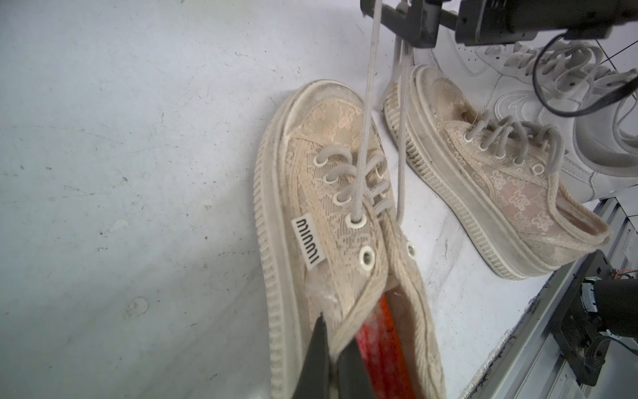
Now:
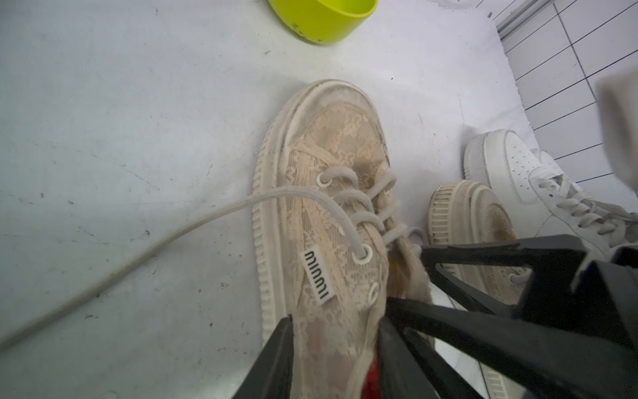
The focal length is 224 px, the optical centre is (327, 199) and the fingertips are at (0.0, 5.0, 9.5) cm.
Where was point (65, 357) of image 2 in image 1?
[93, 280]
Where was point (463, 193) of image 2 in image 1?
[408, 76]
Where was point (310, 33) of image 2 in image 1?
out of view
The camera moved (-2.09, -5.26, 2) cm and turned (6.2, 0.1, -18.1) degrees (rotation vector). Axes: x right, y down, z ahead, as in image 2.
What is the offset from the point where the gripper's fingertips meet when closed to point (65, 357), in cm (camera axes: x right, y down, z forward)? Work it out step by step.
In image 1: (93, 280)
Lens distortion: small
Corrected for the turn = (93, 280) rotated by (-6.2, -0.1, 18.1) degrees = (68, 227)
Shift in y = 227 - 357 = -130 px
Pixels from centre = 227 - 199 = 28 px
Depth = (focal length * move down - pixels from centre * move ahead) / shift = (224 * (-5.26) - 28 * 2) / (-130) = (-1178.24 - 56) / (-130) = -1234.24 / (-130) = 9.5 cm
Right of the camera ~ -11.2 cm
Down from the camera ~ 6.3 cm
Offset = (right, down, depth) - fingertips = (-11.2, 6.3, 9.5) - (0.0, 5.0, 9.5) = (-11.2, 1.3, 0.0) cm
Between the fingers? no
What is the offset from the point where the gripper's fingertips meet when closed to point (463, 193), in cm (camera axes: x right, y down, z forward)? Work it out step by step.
In image 1: (408, 76)
Lens distortion: small, but non-square pixels can throw off triangulation
Estimated depth ~ 21.3 cm
Right of the camera = (x - centre x) * depth / focal length = (463 - 327) * 21.3 / 224 = 12.9 cm
Down from the camera = (y - centre y) * depth / focal length = (193 - 199) * 21.3 / 224 = -0.6 cm
Offset = (right, down, depth) - fingertips = (12.9, -0.6, 21.3) - (0.0, 5.0, 9.5) = (12.9, -5.6, 11.8) cm
Between the fingers? no
